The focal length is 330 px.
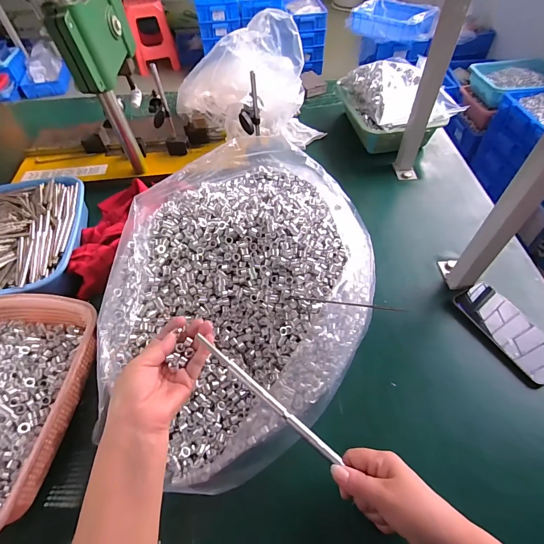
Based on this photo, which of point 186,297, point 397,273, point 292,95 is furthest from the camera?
point 292,95

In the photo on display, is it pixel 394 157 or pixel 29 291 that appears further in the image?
pixel 394 157

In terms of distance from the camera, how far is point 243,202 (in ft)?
1.675

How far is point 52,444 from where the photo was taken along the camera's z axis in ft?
1.340

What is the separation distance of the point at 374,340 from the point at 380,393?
75mm

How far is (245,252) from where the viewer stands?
1.550ft

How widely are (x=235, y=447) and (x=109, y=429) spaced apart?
0.151 metres

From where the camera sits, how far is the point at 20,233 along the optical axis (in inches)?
22.07

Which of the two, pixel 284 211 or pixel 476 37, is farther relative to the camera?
pixel 476 37

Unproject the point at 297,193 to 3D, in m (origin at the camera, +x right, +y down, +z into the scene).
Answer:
(0.044, -0.140, 0.584)

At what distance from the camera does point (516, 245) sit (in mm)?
578

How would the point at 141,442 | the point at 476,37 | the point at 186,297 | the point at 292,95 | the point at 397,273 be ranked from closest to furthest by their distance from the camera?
the point at 141,442
the point at 186,297
the point at 397,273
the point at 292,95
the point at 476,37

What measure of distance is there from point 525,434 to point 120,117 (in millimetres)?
828

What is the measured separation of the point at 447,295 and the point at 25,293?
2.173ft

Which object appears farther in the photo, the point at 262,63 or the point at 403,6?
the point at 403,6

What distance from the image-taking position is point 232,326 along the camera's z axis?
478 mm

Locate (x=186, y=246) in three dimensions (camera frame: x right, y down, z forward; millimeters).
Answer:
(-126, -37, 483)

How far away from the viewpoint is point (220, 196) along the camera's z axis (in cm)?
52.3

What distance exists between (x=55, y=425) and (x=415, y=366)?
1.593 ft

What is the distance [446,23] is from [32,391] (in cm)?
81.0

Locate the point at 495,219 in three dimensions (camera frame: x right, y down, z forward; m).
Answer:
(0.291, -0.069, 0.429)

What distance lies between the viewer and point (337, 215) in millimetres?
528

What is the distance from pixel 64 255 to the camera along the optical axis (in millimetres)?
550
